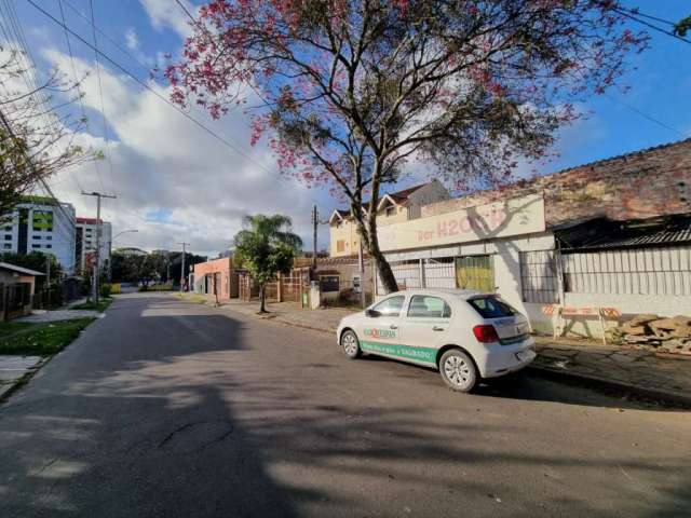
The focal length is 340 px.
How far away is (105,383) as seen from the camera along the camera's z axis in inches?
233

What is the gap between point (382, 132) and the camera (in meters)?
9.91

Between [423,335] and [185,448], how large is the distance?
148 inches

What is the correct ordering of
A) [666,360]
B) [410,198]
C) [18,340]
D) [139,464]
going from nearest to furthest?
[139,464], [666,360], [18,340], [410,198]

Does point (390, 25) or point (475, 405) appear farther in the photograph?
point (390, 25)

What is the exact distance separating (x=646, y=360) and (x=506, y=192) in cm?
980

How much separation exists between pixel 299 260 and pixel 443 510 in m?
25.9

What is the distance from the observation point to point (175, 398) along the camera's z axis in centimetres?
501

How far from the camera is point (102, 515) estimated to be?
2.50 meters

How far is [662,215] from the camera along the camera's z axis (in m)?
9.88

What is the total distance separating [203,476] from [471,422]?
9.69 feet

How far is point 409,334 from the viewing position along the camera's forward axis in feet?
19.6

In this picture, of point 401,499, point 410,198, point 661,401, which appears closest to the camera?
point 401,499

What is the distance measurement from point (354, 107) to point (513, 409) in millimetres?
8117

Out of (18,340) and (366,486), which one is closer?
(366,486)

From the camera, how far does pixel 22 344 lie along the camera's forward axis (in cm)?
948

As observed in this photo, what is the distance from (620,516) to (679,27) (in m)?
6.12

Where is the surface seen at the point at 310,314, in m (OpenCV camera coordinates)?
(-1.69, 2.68, 16.39)

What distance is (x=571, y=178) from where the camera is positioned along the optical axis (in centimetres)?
1262

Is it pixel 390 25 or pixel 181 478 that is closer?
pixel 181 478

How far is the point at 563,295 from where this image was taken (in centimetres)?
882

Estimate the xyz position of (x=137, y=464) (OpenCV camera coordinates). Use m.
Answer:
(-1.95, 1.93, 3.19)

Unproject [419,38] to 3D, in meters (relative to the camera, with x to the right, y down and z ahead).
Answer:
(1.83, -5.47, 8.43)
